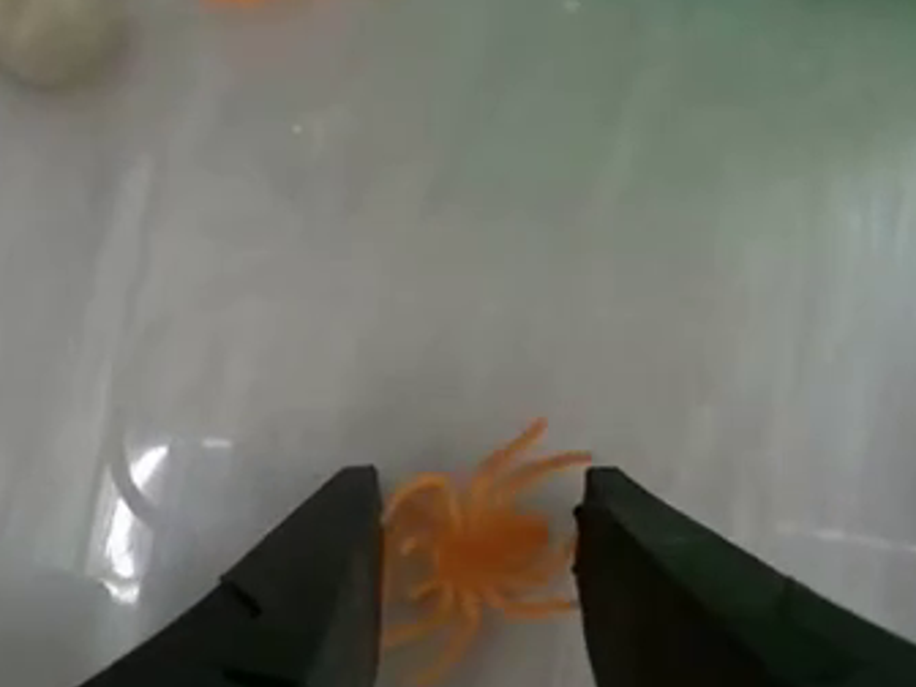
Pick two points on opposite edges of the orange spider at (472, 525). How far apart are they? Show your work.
Real span ~ 2.0 cm
Opposite edges: (444, 474), (522, 618)
Apparent span = sqrt((522 - 444)**2 + (618 - 474)**2) = 164 px
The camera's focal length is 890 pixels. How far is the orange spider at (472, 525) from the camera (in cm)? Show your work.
Depth = focal length * real span / apparent span = 890 * 2.0 / 164 = 10.9 cm
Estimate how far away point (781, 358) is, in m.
0.12
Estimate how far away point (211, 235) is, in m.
0.11
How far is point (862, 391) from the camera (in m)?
0.12
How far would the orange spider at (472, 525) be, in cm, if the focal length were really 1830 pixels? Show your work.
Depth = focal length * real span / apparent span = 1830 * 2.0 / 164 = 22.3 cm
